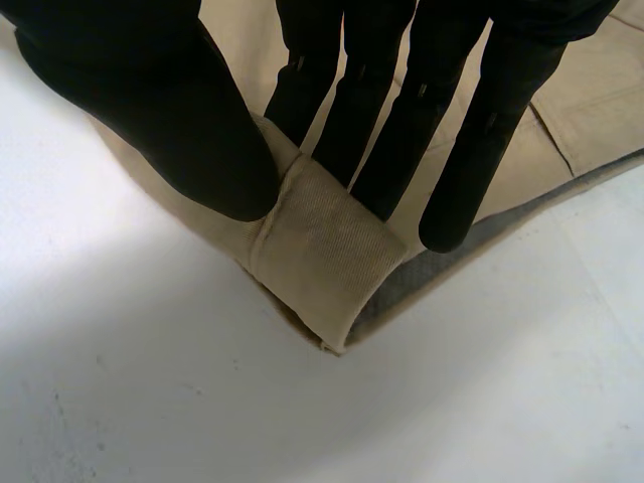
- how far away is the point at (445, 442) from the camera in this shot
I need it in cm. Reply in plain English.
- Estimated at 15.7 cm.
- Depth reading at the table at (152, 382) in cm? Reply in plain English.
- Roughly 13.8 cm from the viewpoint.
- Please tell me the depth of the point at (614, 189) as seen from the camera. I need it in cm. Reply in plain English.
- Maybe 23.9 cm.
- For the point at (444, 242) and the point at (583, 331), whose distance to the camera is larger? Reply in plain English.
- The point at (583, 331) lies farther out.
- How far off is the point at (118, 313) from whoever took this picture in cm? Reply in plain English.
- Somewhere near 14.2 cm.
